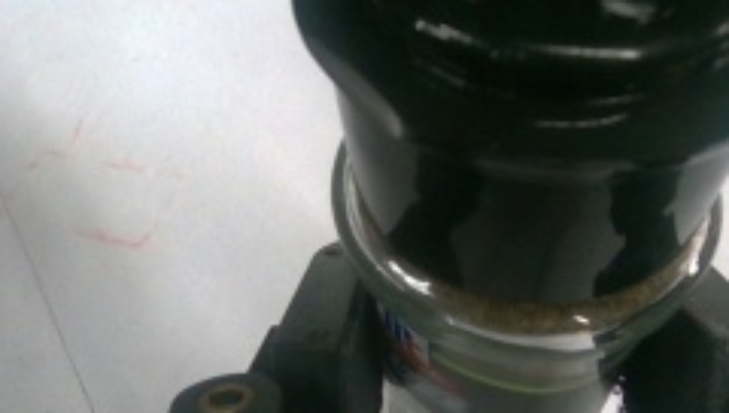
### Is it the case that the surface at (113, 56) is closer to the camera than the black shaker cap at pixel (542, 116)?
no

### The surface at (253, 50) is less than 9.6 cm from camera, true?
no

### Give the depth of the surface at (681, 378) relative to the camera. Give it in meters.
0.073 m

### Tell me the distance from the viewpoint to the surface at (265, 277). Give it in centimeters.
15.9 cm

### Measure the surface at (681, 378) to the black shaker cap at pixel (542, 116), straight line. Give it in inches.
1.9 in

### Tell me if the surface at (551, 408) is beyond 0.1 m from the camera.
no

